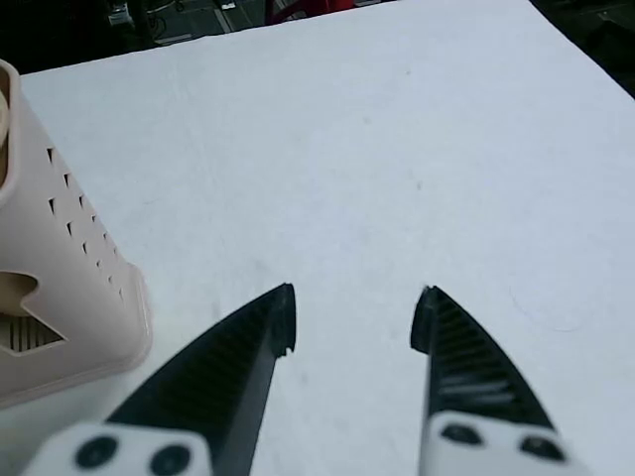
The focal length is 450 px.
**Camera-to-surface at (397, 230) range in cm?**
In camera coordinates, the surface at (397, 230) has a depth of 32.1 cm.

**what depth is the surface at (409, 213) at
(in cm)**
Along the camera's viewing axis, the surface at (409, 213) is 33.0 cm out.

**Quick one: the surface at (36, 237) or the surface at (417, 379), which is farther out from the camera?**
Comparing the surface at (417, 379) with the surface at (36, 237), the object at greater depth is the surface at (417, 379).

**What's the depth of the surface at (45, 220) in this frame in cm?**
Measured from the camera, the surface at (45, 220) is 15.8 cm away.

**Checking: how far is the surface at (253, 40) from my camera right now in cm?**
Looking through the camera, the surface at (253, 40) is about 41.8 cm away.

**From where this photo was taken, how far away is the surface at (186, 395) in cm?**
The camera is separated from the surface at (186, 395) by 9.0 cm.

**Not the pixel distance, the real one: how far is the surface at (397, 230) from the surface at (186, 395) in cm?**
The straight-line distance between the surface at (397, 230) and the surface at (186, 395) is 24.7 cm.

